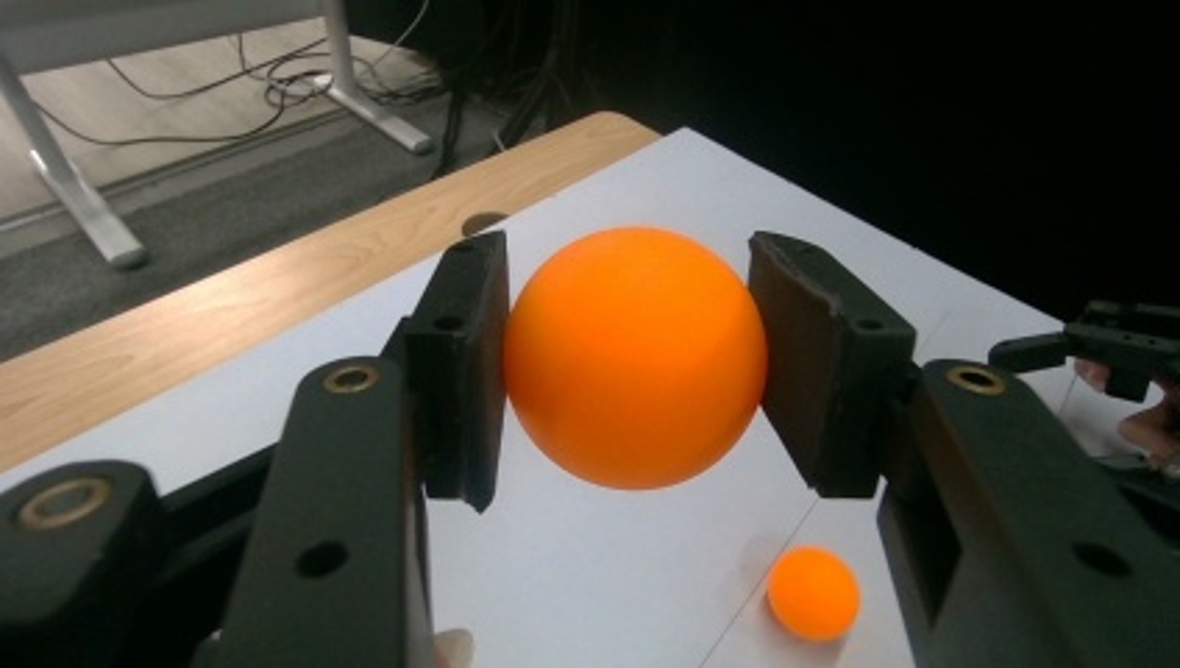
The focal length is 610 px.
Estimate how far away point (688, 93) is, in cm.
152.8
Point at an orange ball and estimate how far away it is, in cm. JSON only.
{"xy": [814, 591], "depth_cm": 26.6}
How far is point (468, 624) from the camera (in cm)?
27.1
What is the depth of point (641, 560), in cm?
30.2
